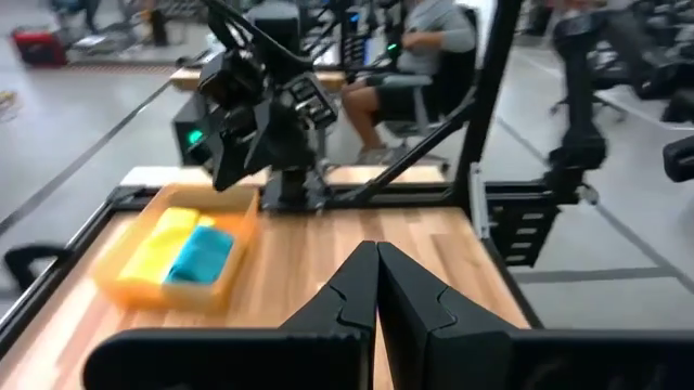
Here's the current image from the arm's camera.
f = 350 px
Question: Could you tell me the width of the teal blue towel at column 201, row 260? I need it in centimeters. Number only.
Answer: 6.6

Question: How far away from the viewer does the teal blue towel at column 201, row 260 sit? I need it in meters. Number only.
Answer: 0.530

